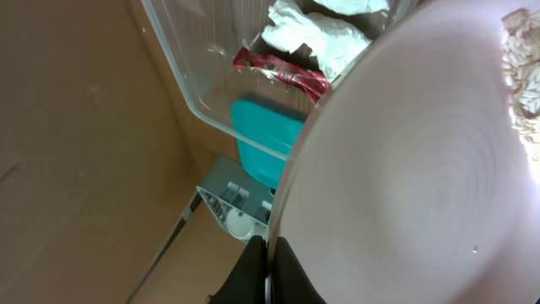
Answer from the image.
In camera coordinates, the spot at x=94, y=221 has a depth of 56cm.
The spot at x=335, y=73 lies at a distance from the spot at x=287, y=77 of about 6cm.
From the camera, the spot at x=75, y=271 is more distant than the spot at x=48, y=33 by 25cm.
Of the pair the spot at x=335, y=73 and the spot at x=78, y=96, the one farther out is the spot at x=78, y=96.
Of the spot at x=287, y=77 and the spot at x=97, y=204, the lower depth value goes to the spot at x=287, y=77.
